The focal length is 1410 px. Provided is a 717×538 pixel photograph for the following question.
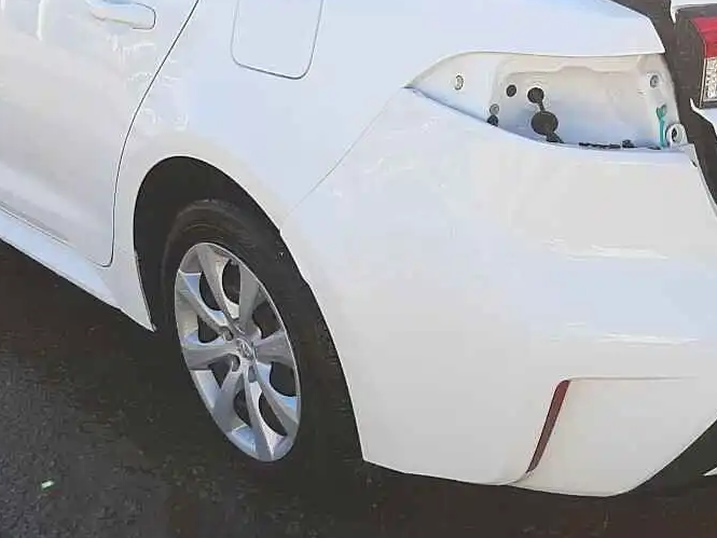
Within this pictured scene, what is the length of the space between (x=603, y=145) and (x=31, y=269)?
2.50m

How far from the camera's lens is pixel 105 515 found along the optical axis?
3142 millimetres

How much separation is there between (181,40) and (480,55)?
0.78 meters

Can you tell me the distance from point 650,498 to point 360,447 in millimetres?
728

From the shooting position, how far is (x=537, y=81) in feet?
7.60

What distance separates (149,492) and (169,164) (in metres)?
0.76

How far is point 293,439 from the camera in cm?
296

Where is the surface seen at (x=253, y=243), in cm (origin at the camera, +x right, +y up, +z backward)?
(-21, 5, -279)

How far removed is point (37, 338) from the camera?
12.9 feet

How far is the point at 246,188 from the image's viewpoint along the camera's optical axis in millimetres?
2723

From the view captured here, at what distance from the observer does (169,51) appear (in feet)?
9.49

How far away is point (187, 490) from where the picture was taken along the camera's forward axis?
3.22 metres

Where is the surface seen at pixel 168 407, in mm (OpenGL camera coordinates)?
(-473, -343, -3558)

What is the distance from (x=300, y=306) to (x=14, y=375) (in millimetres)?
1299

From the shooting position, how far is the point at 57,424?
351cm

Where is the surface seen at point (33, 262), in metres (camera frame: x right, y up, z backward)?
(-1.00, 0.02, -4.41)

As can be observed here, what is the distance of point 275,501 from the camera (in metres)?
3.14
